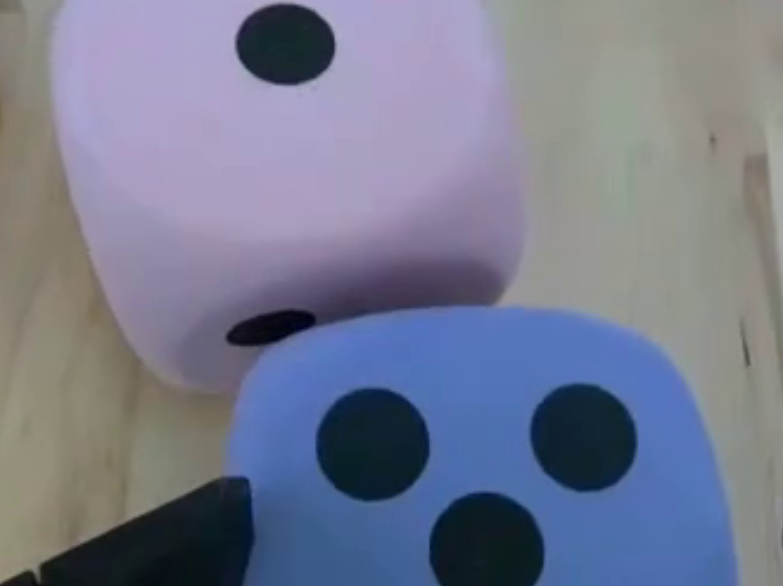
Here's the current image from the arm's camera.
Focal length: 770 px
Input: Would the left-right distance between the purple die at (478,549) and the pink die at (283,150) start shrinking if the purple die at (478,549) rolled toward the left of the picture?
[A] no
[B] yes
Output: [B] yes
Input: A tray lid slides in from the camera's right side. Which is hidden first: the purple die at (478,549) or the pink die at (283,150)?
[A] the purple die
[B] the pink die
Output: [A] the purple die
